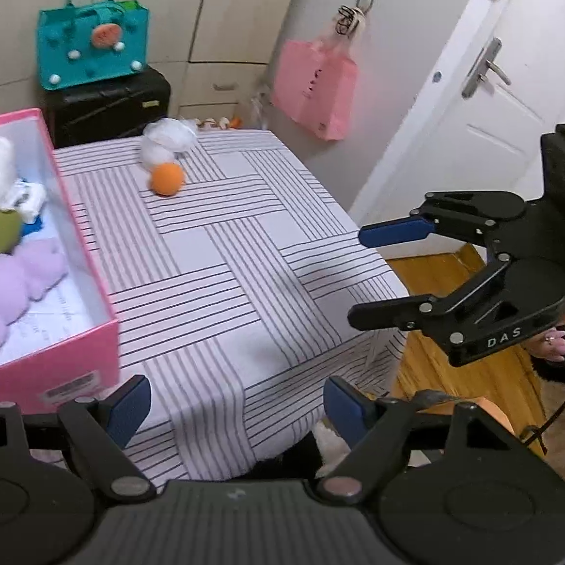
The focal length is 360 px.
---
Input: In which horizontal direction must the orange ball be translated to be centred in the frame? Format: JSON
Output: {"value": "right"}
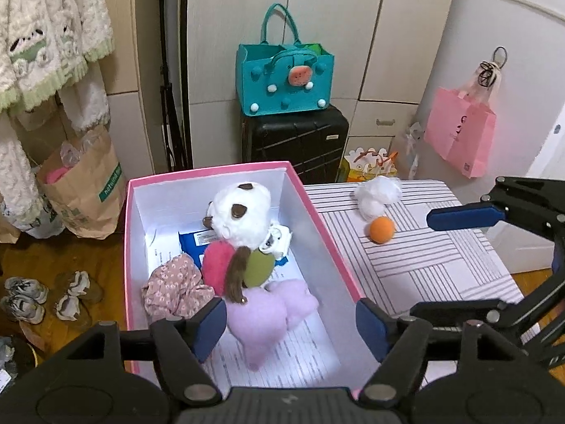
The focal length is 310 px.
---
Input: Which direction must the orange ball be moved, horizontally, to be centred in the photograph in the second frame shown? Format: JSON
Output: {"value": "left"}
